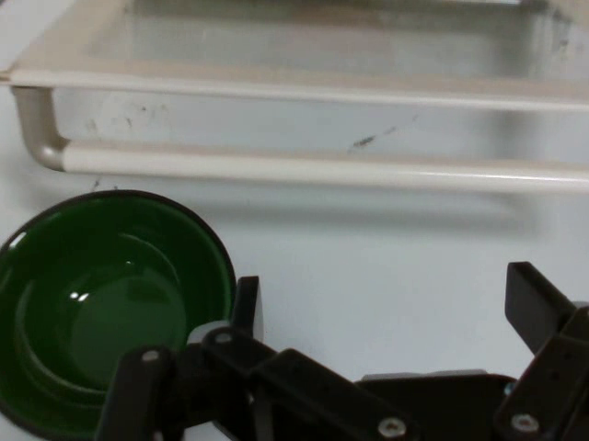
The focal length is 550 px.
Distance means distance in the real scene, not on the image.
Euclidean distance the point at (506, 155) to the point at (230, 186) = 21.1 centimetres.
depth at the point at (230, 186) = 40.7 centimetres.
depth of the point at (160, 188) = 40.5 centimetres.
viewer distance to the point at (506, 155) = 42.8 centimetres.
